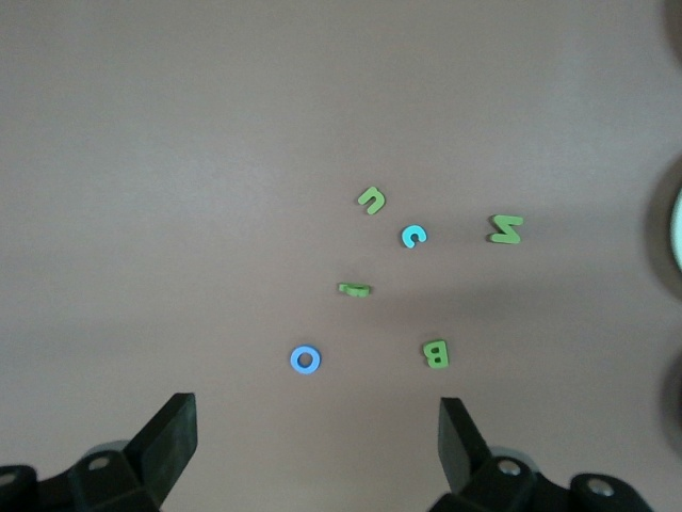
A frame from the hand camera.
In camera coordinates, the surface at (140, 264) has a depth of 18 inches.
In camera coordinates, the surface at (126, 424) has a depth of 19 inches.
In camera coordinates, the surface at (236, 264) has a depth of 18 inches.
In camera coordinates, the surface at (597, 413) has a depth of 19 inches.
In camera coordinates, the surface at (355, 365) has a depth of 19 inches.
In camera coordinates, the surface at (137, 75) has a depth of 17 inches.
Straight-line distance, the surface at (355, 365) to the surface at (597, 413): 12 inches.
The surface at (448, 283) appears at a camera distance of 18 inches.
